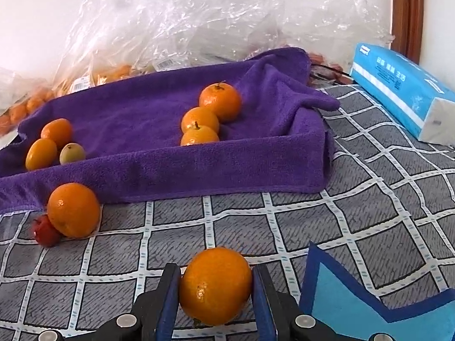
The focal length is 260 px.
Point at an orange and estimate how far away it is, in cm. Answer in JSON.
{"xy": [214, 290], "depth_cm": 9.8}
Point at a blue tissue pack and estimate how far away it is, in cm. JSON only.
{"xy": [426, 107], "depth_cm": 18.0}
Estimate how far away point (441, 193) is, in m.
0.153
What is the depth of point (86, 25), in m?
0.331
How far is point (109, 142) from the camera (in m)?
0.257
